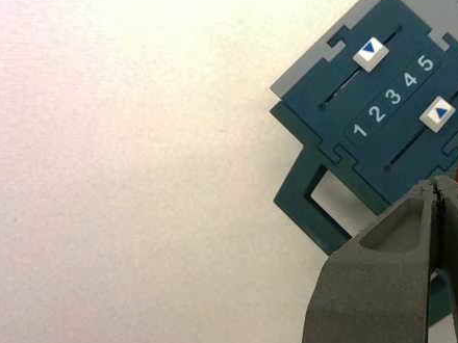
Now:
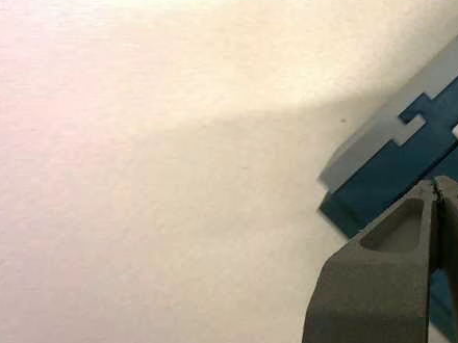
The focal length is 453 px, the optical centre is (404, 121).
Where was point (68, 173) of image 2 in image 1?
[78, 141]
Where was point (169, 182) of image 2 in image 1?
[160, 144]
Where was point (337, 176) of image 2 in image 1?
[284, 85]
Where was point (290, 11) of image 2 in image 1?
[259, 11]
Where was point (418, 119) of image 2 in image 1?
[341, 43]
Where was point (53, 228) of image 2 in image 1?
[61, 187]
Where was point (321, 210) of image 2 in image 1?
[272, 111]
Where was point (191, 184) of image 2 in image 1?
[177, 145]
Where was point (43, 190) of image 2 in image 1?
[57, 156]
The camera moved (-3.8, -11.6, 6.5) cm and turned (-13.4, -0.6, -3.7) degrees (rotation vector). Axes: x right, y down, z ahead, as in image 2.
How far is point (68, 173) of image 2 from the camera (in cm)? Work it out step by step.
Match in image 1: (78, 141)
Lens distortion: too large to triangulate
Depth by eye ~ 28.4 cm
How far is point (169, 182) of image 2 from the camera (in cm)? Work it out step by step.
Match in image 1: (160, 144)
Lens distortion: small
Corrected for the turn = (160, 144) rotated by (13.4, 0.6, 3.7) degrees = (164, 21)
Parallax in y = 21 - 182 = -161 px
Pixels from centre = 21 - 121 = -100 px
Depth = (focal length * move down - pixels from centre * move ahead) / parallax = (453 * (-11.6) - (-100) * 6.5) / (-161) = (-5254.8 - (-650)) / (-161) = -4604.8 / (-161) = 28.6 cm
